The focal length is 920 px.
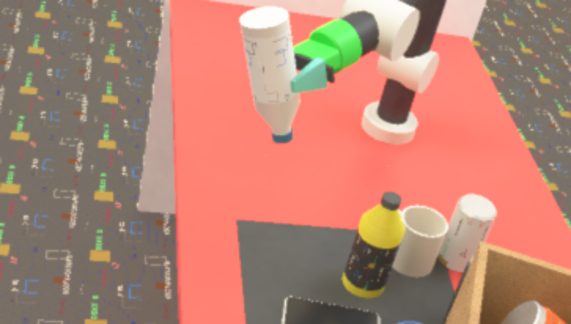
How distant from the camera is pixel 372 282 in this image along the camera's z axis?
141.1 cm

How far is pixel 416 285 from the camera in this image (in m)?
1.477

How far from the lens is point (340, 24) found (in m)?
1.285

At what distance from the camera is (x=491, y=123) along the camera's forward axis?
194.6cm

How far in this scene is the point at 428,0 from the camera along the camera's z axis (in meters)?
1.643

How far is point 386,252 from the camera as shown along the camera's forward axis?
1.377 meters

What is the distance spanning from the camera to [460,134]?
1.883 metres

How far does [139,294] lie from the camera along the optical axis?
2.233m
